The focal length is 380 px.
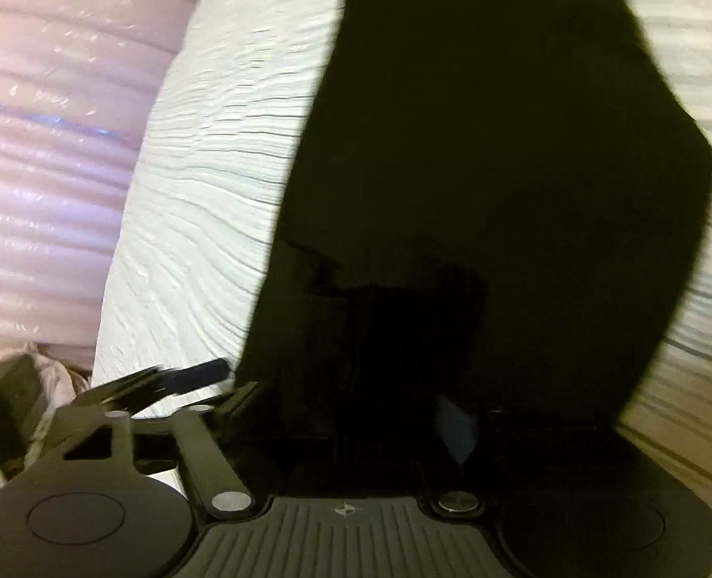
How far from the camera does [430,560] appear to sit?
0.04m

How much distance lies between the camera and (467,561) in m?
0.04

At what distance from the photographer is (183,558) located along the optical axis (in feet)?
0.13

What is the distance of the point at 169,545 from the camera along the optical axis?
41 millimetres

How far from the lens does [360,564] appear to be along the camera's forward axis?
0.141ft

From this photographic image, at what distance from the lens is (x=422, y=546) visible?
4.6cm

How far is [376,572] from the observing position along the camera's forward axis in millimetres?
42

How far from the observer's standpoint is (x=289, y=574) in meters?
0.04
